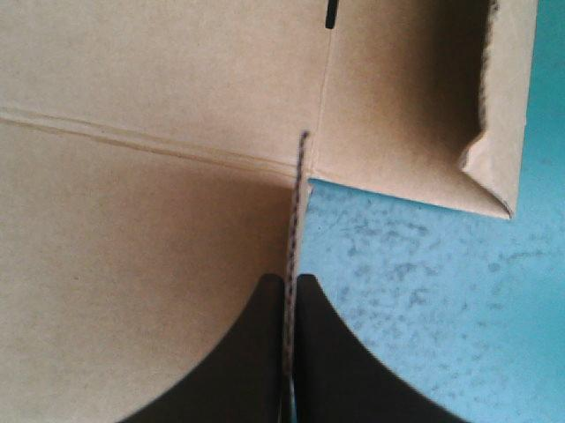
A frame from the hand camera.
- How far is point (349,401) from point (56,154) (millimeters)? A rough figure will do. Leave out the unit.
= 136
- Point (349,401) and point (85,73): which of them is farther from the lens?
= point (85,73)
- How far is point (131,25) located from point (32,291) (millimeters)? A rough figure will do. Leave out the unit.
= 103
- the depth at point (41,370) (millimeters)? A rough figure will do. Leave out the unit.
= 158
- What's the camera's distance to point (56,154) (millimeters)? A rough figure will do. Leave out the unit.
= 157
